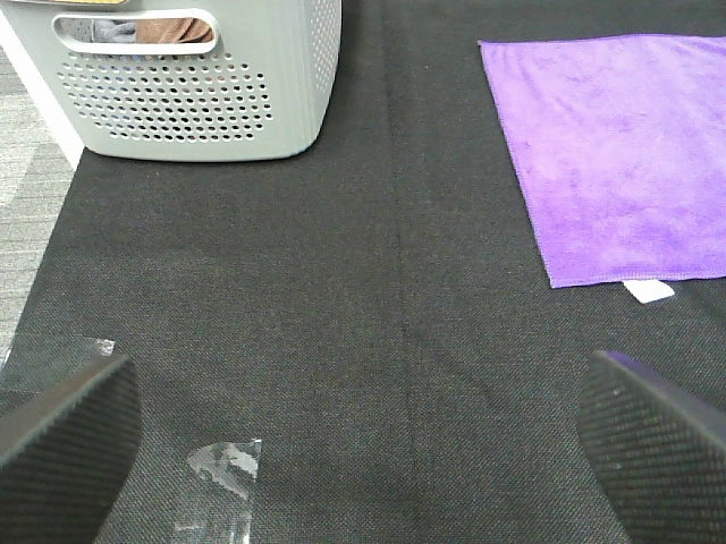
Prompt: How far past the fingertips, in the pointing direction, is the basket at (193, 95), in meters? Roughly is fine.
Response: 0.33 m

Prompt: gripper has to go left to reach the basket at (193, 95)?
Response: yes

